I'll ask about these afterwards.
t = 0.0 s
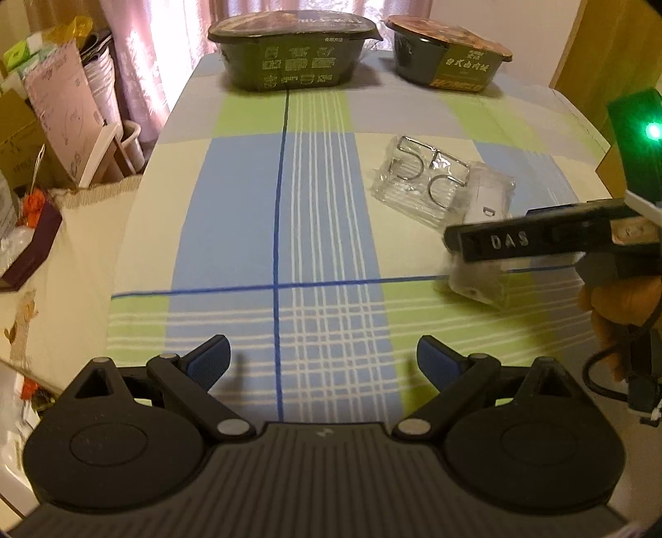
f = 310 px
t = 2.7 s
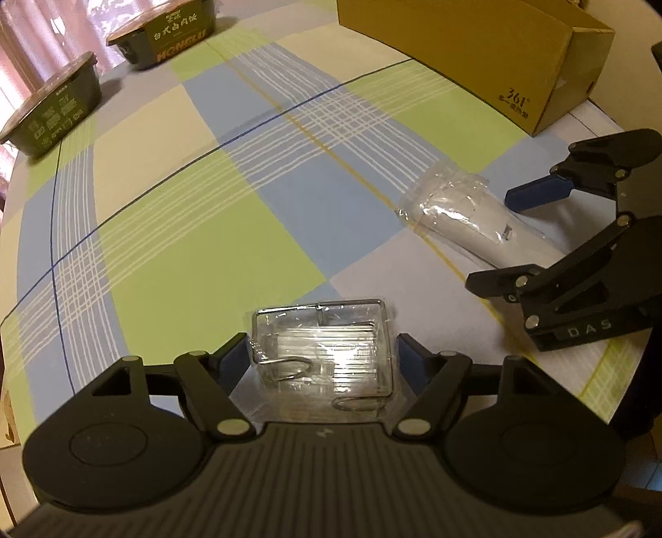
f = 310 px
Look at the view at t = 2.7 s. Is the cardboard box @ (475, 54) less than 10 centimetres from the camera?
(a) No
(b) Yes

a

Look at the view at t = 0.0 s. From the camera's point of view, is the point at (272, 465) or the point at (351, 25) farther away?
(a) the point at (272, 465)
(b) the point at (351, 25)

b

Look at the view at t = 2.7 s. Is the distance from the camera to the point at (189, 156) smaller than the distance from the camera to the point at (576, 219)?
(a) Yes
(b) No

b

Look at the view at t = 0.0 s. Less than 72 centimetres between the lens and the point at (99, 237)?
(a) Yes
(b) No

a

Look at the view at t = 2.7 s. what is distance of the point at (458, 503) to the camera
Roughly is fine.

4 centimetres

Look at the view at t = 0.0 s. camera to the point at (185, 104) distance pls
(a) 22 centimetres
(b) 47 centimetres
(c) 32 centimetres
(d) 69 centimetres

c

